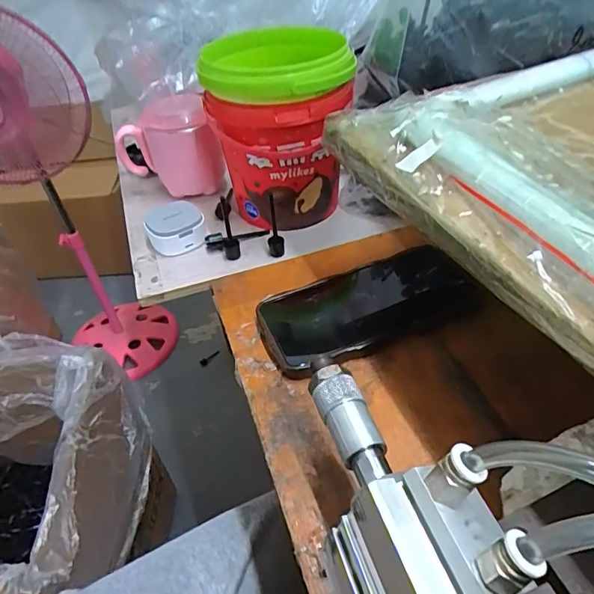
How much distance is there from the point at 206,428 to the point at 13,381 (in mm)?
537

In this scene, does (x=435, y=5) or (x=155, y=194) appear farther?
(x=155, y=194)

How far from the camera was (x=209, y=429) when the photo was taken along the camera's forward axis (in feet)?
3.795

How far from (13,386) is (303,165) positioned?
568mm

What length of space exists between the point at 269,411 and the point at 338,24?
16.62 inches

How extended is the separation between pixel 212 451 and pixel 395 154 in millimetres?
1004

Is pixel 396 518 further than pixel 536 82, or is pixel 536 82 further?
pixel 536 82

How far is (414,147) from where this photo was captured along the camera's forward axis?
27.0cm

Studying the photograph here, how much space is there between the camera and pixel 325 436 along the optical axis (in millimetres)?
299

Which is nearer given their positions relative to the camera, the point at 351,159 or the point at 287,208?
the point at 351,159

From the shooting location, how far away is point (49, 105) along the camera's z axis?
42.92 inches

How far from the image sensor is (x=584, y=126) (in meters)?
0.285

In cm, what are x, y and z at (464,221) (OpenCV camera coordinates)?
(8.0, -3.6, 22.7)

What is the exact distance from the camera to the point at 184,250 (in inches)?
17.91

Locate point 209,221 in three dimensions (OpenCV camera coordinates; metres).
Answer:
(-0.093, -0.080, 0.499)

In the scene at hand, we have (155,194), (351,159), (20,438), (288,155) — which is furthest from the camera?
(20,438)

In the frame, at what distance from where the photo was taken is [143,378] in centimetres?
125.6

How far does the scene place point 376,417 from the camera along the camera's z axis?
1.015ft

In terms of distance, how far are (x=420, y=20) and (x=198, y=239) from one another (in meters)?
0.292

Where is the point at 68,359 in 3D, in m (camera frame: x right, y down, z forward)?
(-0.334, 0.091, 0.692)

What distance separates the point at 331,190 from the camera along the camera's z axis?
460 mm

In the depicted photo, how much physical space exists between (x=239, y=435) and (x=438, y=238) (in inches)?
39.22

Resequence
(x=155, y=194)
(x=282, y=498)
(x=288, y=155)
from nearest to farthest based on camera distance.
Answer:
(x=282, y=498) < (x=288, y=155) < (x=155, y=194)
